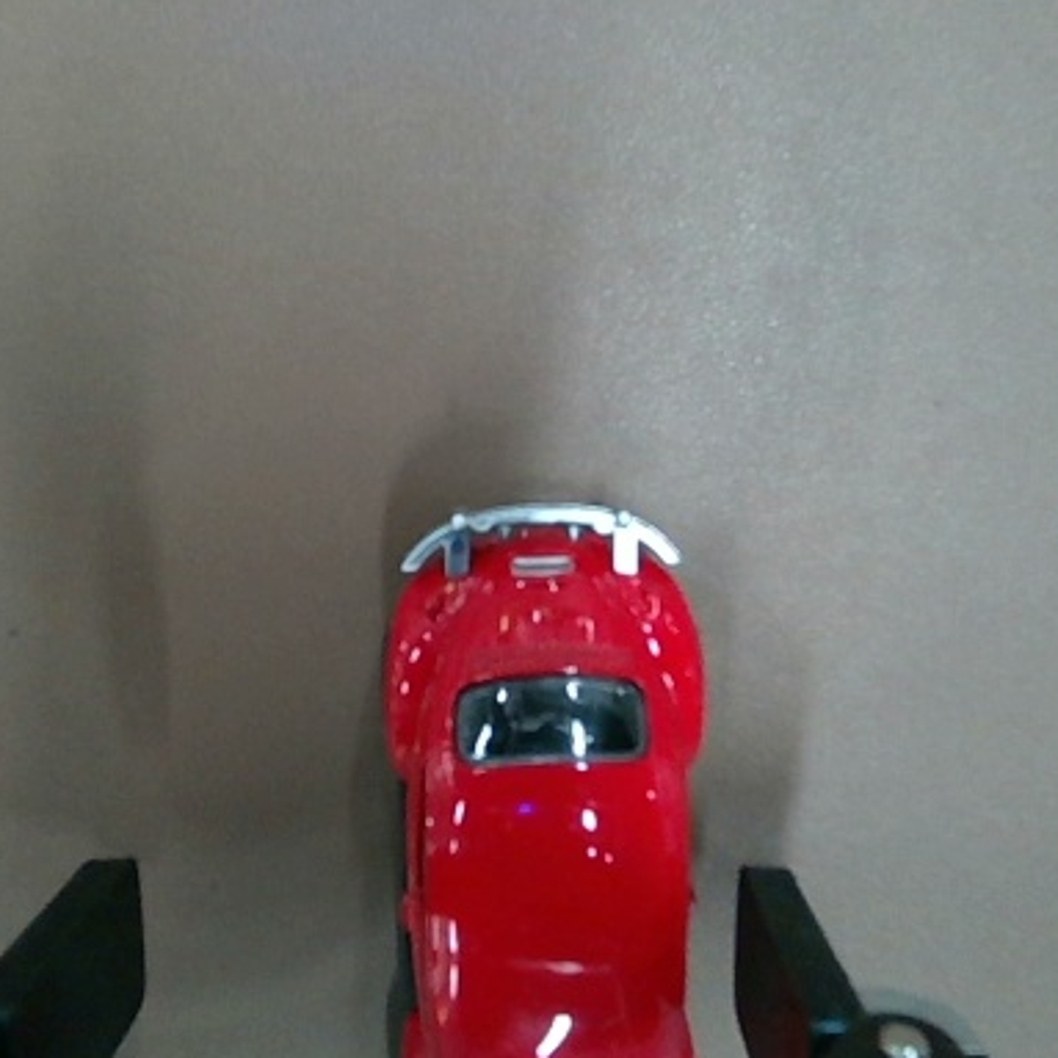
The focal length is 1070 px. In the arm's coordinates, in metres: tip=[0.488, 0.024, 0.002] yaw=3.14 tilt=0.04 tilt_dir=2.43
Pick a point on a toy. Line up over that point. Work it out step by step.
Toy: pixel (542, 868)
Spot straight below the gripper: (450, 898)
Offset right in the image ≈ 0.012 m
Offset up in the image ≈ 0.019 m
Image right, in the arm's axes = (cos(yaw), sin(yaw)) = (cos(3.14), sin(3.14)) = (-1.000, 0.002)
Image up, in the arm's axes = (-sin(yaw), cos(yaw)) = (-0.002, -1.000)
Move = offset right × image right + offset up × image up = 0.012 × (-1.000, 0.002) + 0.019 × (-0.002, -1.000) = (-0.012, -0.019) m
Goal = tip + move = (0.488, 0.024) + (-0.012, -0.019) = (0.476, 0.005) m
Length of the move = √((-0.012)² + (-0.019)²) = 0.022 m
Lined up to begin with (within 0.02 m)? 0.022 ≥ 0.02, so no
